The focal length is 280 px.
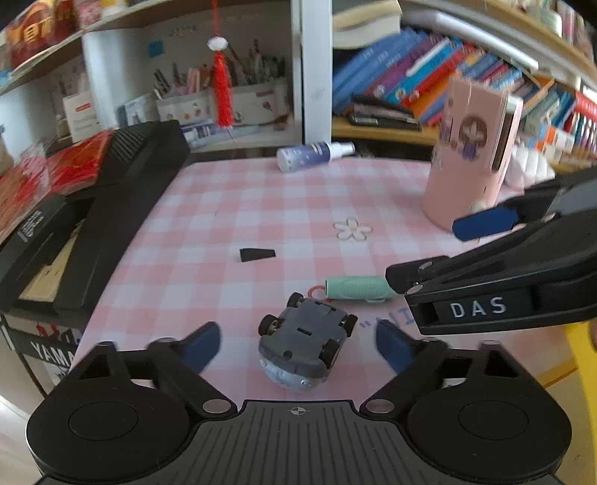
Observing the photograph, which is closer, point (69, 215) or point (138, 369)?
point (138, 369)

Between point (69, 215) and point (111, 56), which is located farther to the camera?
point (111, 56)

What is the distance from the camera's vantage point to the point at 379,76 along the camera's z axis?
0.396m

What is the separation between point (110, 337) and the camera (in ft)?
0.616

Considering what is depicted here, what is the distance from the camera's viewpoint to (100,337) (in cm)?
18.7

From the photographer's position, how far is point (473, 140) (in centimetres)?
20.8

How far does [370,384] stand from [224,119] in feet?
1.264

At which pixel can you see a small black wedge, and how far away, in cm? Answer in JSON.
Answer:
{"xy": [256, 254], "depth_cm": 25.3}

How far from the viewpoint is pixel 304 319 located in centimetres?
15.4

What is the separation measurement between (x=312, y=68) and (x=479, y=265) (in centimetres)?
36.2

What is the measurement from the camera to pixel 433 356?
0.264ft

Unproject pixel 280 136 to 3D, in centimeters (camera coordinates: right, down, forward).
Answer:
(-3.6, -22.7, 48.7)

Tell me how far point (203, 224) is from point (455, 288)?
10.54 inches

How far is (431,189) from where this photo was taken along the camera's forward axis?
27.9 centimetres

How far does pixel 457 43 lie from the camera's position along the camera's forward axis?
0.331m

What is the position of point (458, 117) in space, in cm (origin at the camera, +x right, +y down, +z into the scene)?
(15.0, -13.3, 20.8)

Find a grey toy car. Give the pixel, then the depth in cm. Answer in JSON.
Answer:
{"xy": [304, 345], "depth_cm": 13.9}

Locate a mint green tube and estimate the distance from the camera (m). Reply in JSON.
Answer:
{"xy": [355, 288], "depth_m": 0.202}

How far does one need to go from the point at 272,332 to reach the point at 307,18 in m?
0.379

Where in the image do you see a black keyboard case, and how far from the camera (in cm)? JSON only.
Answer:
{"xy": [112, 202], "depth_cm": 27.3}
